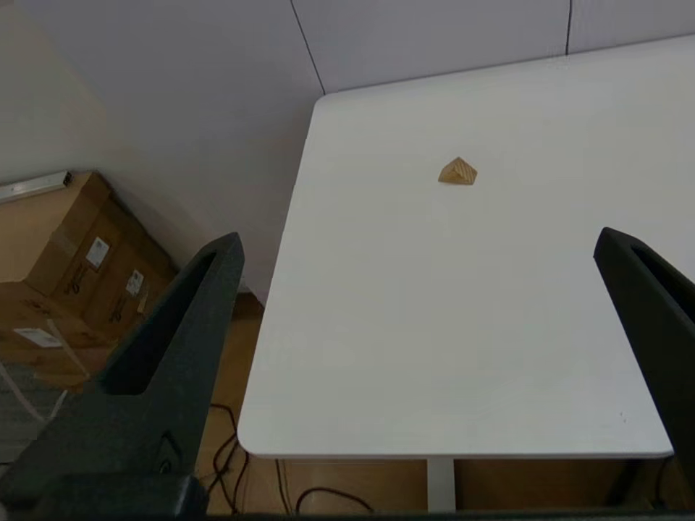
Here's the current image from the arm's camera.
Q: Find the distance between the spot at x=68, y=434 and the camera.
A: Roughly 70 mm.
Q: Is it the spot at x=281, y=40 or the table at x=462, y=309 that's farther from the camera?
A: the spot at x=281, y=40
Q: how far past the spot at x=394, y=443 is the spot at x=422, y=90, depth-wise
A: Around 320 mm, I think.
